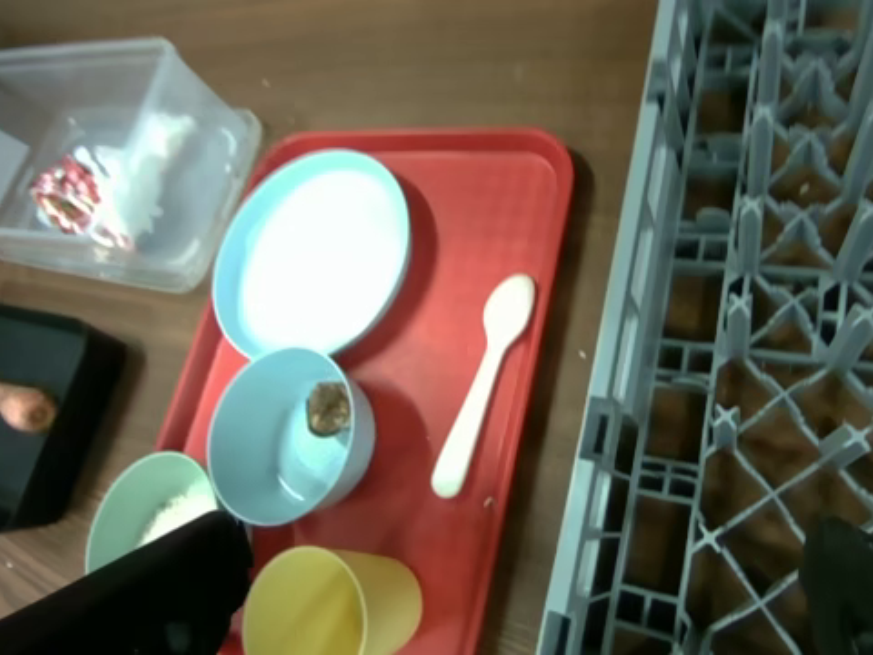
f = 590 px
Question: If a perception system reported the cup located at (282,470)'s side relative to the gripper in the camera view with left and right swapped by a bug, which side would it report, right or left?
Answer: Right

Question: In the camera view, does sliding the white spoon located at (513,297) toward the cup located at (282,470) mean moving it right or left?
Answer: Left

